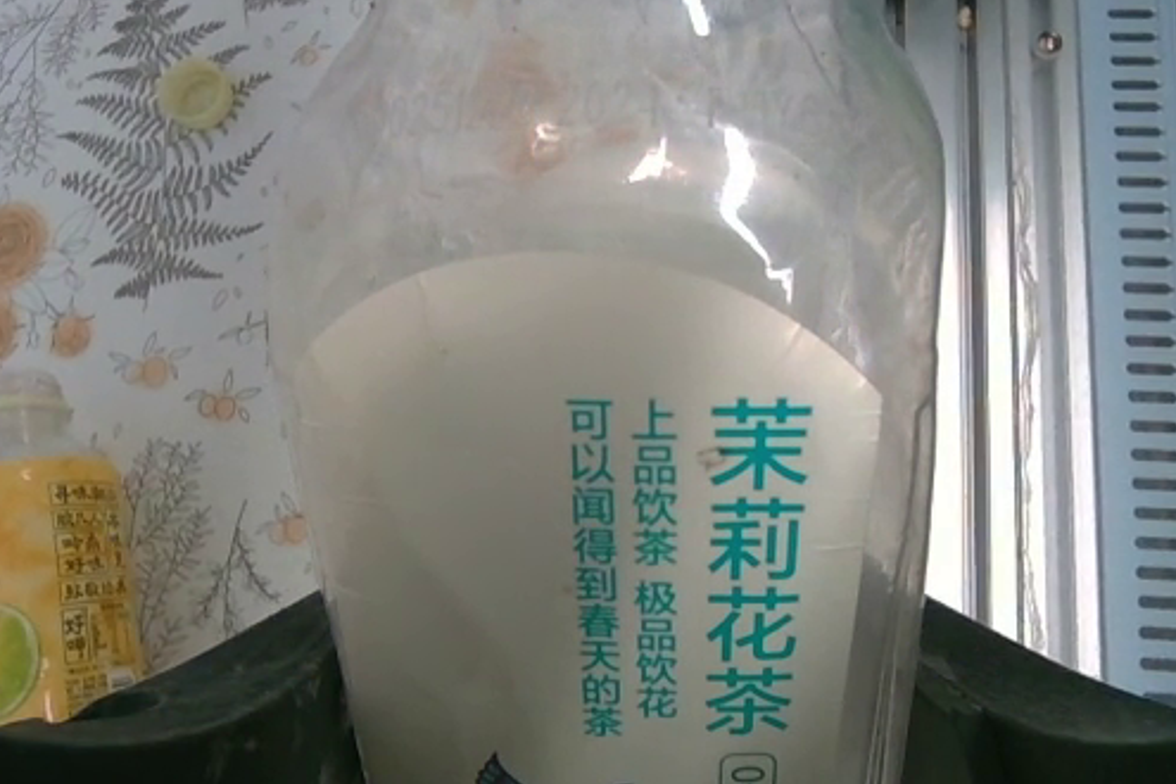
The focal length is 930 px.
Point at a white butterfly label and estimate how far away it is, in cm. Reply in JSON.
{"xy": [590, 471], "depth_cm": 6.7}
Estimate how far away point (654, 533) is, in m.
0.07
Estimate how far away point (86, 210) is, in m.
0.41
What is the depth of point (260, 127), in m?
0.41
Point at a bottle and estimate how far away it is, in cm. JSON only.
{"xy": [29, 509], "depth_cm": 32.6}
